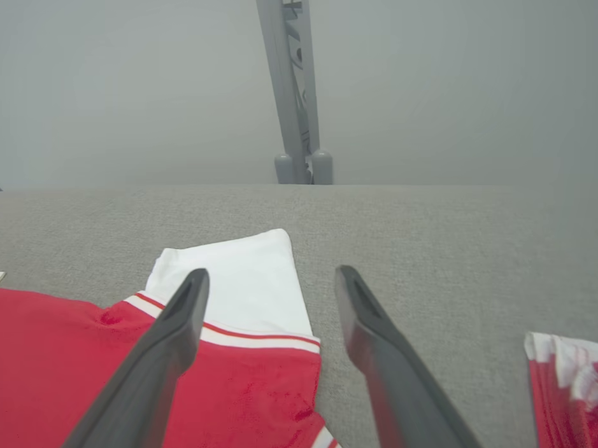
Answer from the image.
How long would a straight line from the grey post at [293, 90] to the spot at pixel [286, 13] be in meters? 0.105 meters.
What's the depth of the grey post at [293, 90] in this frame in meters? 0.535 meters.
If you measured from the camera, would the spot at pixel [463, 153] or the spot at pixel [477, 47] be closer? The spot at pixel [477, 47].
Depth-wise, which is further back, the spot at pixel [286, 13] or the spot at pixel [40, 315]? The spot at pixel [286, 13].
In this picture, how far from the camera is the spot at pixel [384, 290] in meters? 0.232 meters.
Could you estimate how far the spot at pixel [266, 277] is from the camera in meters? 0.242 meters.
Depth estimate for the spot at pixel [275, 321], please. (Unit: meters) 0.214 meters.
